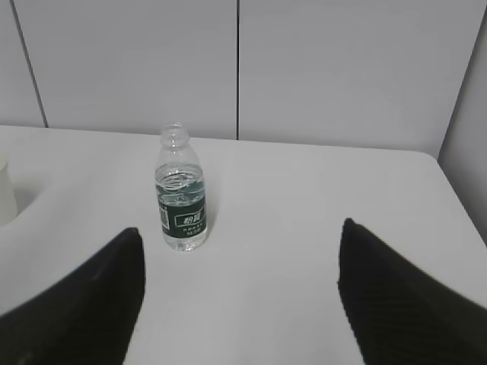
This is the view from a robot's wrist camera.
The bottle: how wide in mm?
59 mm
